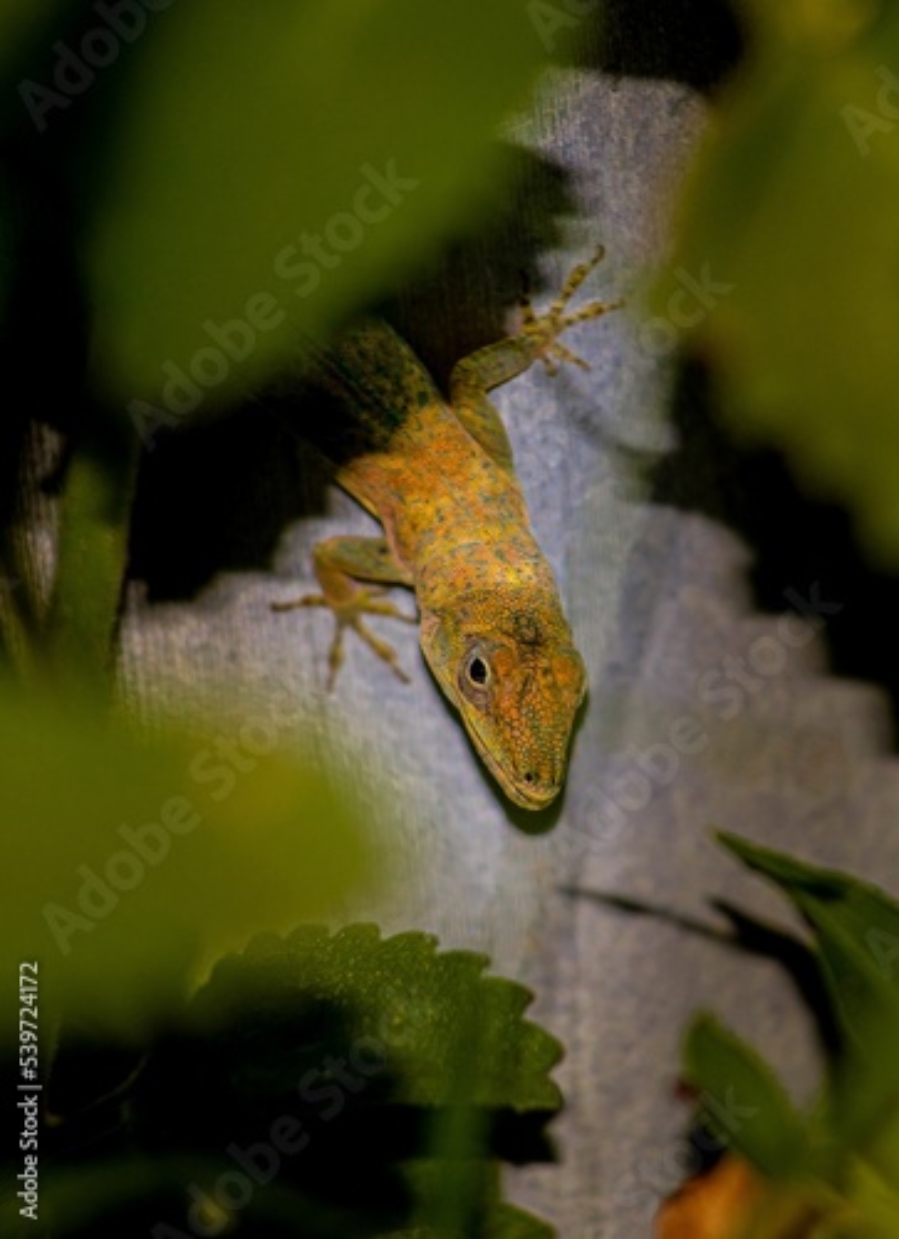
Q1. please estimate depth for the green leaf near column 392, row 1012
A. 7.8 inches
B. 3.7 inches
A1. A.

